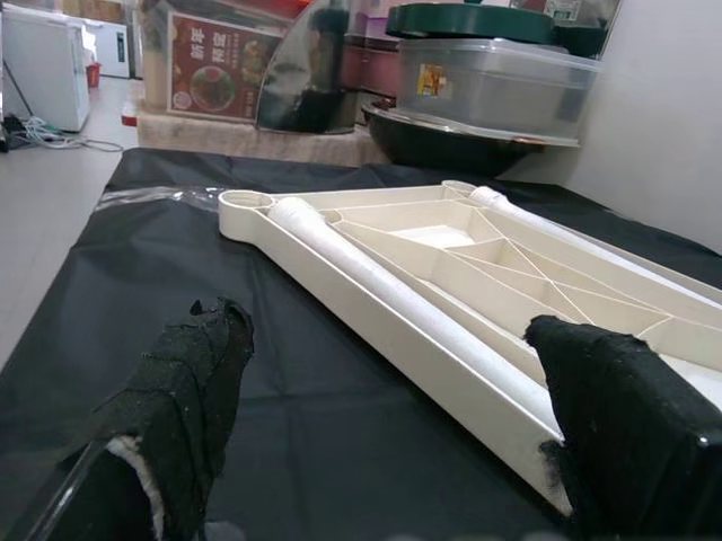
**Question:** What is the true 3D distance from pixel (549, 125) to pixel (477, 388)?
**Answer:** around 70.7 cm

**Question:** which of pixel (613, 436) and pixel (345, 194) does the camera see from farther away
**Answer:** pixel (345, 194)

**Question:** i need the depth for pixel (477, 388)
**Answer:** around 24.5 cm

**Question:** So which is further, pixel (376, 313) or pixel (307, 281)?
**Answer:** pixel (307, 281)

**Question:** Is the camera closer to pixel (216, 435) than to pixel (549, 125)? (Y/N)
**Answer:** Y

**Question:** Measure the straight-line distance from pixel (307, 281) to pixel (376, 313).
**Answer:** around 8.2 cm

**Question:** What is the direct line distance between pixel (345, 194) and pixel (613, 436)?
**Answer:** around 42.8 cm

